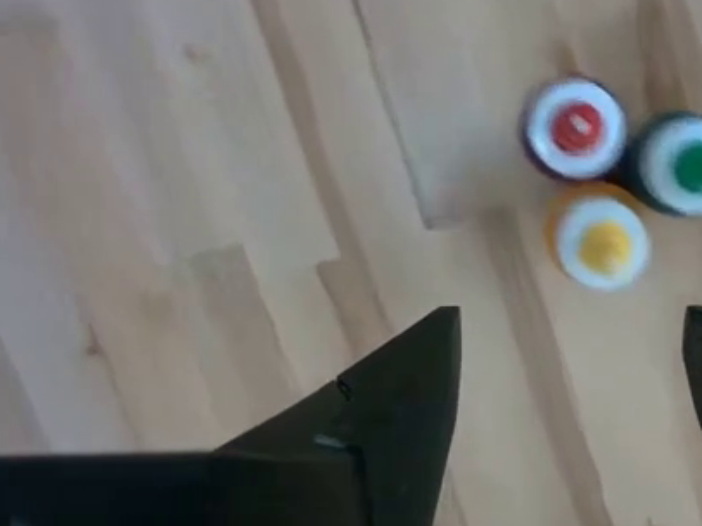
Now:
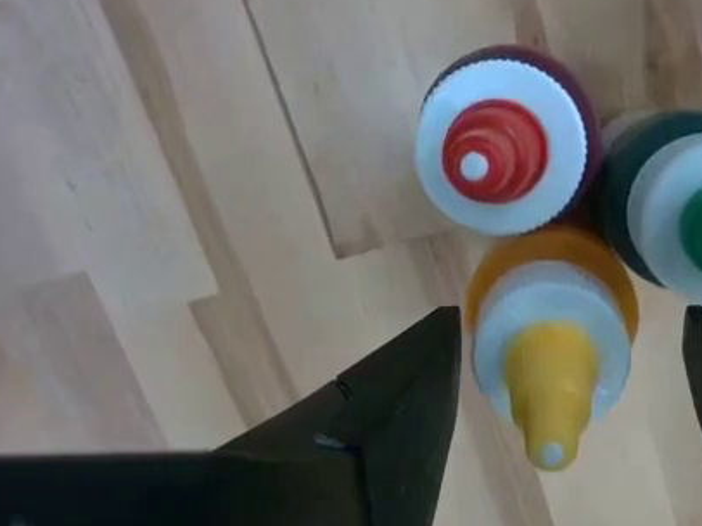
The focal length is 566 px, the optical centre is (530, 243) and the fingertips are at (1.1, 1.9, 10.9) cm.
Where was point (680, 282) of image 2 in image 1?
[678, 202]
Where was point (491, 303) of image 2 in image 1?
[559, 234]
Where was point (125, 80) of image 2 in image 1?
[282, 105]
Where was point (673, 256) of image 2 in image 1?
[673, 184]
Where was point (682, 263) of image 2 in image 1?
[678, 192]
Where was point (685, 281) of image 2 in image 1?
[680, 196]
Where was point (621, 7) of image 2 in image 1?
[626, 51]
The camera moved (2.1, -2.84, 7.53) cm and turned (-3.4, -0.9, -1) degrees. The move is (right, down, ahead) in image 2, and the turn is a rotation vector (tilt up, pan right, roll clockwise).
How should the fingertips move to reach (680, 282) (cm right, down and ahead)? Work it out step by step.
Match in image 1: (678, 202)
Lens distortion: small
Without the rotation = (678, 202) rotated by (3.4, 0.9, 1) degrees = (689, 171)
Disparity in y = 171 − 282 = -111 px
Pixels from centre = 171 − 243 = -72 px
Depth = (focal length × move down − pixels from centre × move ahead) ÷ disparity = (566 × (-2.84) − (-72) × 7.53) ÷ (-111) = (-1607.44 − (-542.16)) ÷ (-111) = -1065.28 ÷ (-111) = 9.6 cm
Right of the camera = (x − centre x) × depth ÷ focal length = (680 − 530) × 9.6 ÷ 566 = 2.5 cm
Down from the camera = (y − centre y) × depth ÷ focal length = (282 − 243) × 9.6 ÷ 566 = 0.7 cm
Offset = (right, down, depth) − fingertips = (2.5, 0.7, 9.6) − (1.1, 1.9, 10.9) = (1.4, -1.2, -1.3) cm
Is that point where the fingertips would close? maybe
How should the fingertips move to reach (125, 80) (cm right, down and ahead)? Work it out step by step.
Match in image 1: (282, 105)
Lens distortion: small
Without the rotation = (282, 105) rotated by (3.4, 0.9, 1) degrees = (291, 66)
Disparity in x = 291 − 125 = 166 px
Pixels from centre = 291 − 530 = -239 px
Depth = (focal length × move right − pixels from centre × move ahead) ÷ disparity = (566 × 2.1 − (-239) × 7.53) ÷ 166 = (1188.6 − (-1799.67)) ÷ 166 = 2988.27 ÷ 166 = 18.0 cm
Right of the camera ≈ -13.1 cm
Down from the camera ≈ -5.3 cm
Offset = (right, down, depth) − fingertips = (-13.1, -5.3, 18.0) − (1.1, 1.9, 10.9) = (-14.2, -7.2, 7.1) cm
Is that point where the fingertips would close? no
